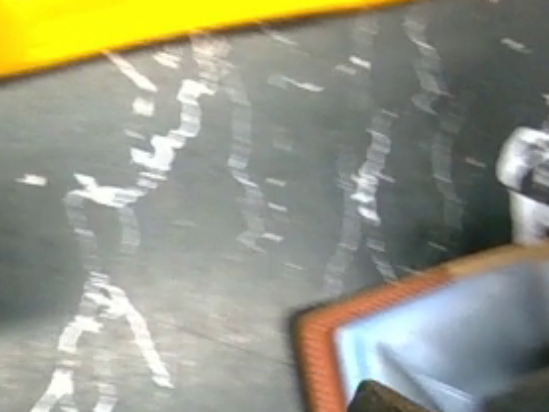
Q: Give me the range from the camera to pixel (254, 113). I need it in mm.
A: approximately 263 millimetres
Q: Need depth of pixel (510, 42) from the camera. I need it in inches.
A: approximately 11.7 inches
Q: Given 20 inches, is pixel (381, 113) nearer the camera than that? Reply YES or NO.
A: YES
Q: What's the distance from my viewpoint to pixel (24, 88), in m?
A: approximately 0.234 metres
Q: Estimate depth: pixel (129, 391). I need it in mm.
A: approximately 254 millimetres
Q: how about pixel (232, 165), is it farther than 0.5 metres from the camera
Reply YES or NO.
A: NO
